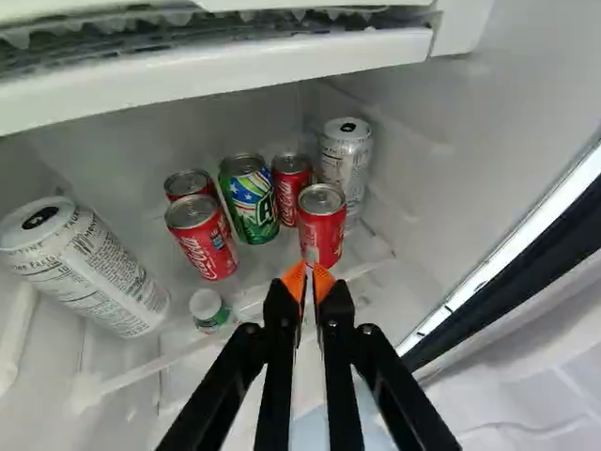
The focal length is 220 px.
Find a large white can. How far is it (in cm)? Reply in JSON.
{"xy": [90, 267], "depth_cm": 17.1}
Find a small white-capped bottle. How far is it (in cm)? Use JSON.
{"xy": [208, 310], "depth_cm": 30.6}
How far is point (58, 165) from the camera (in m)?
0.30
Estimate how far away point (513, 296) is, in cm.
19.9
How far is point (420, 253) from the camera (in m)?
0.28
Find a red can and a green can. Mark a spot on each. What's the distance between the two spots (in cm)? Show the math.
Red can: at (321, 230), depth ≈ 25.0 cm
Green can: at (252, 205), depth ≈ 27.2 cm
Difference across the image ≈ 8.9 cm
Depth difference = 27.2 - 25.0 = 2.2 cm
Straight-line distance = √(difference across the image² + depth difference²) = √(8.9² + 2.2²) = 9.2 cm
